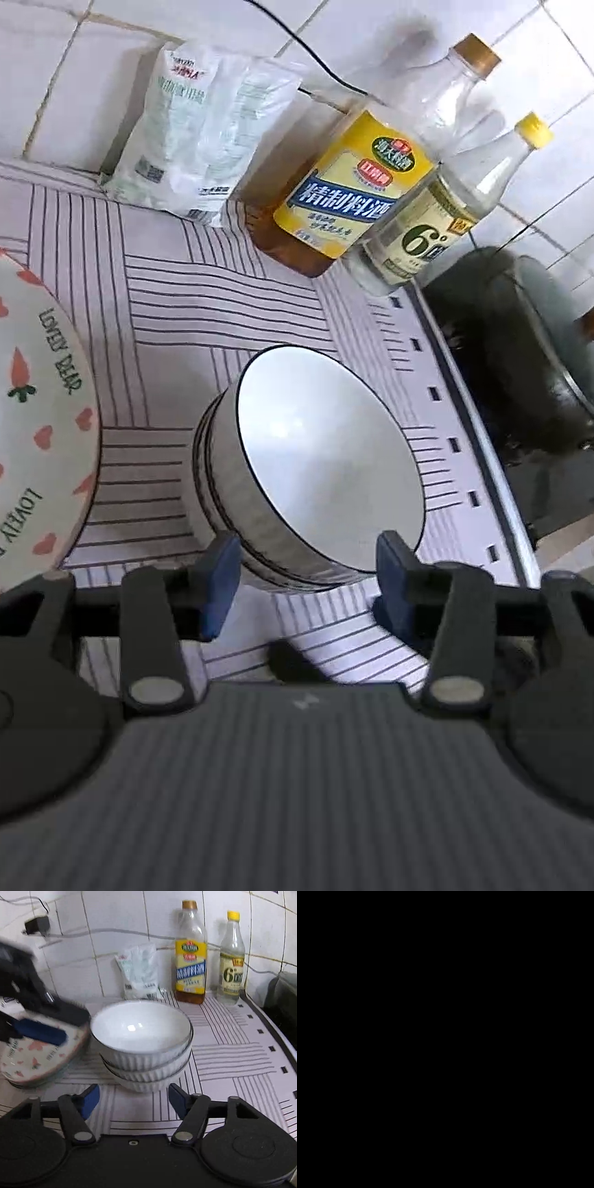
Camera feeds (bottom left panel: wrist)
[request] How far away does the spot at (x=258, y=969) sit from the point where this was shot (mm)? Reply in plain English.
[reply] Roughly 437 millimeters.
[request] Determine whether the spot at (x=122, y=1157) is located at a distance greater than 19 millimeters from the camera. Write 1 for yes and 0 for no.
[reply] 1
[request] The white bag at pixel (x=140, y=975): less than 210 millimeters from camera? Write 1 for yes and 0 for no.
[reply] 0
